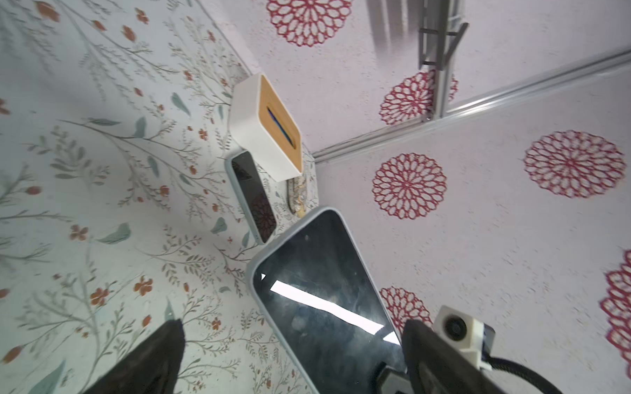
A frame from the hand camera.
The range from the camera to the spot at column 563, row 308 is 22 inches.
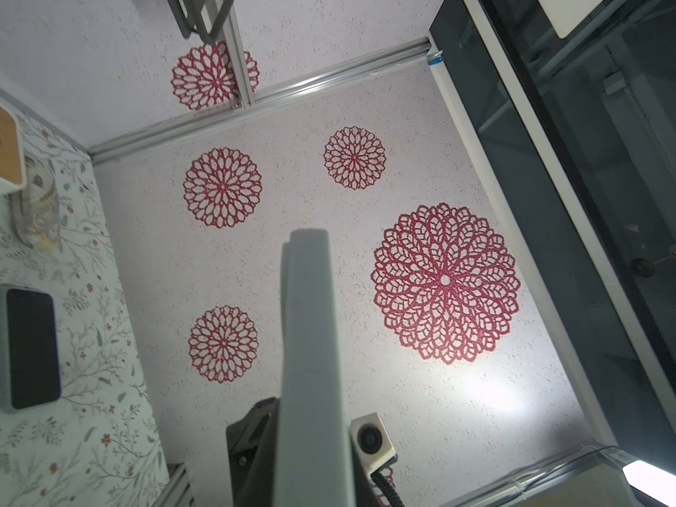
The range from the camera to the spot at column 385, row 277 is 30 inches.
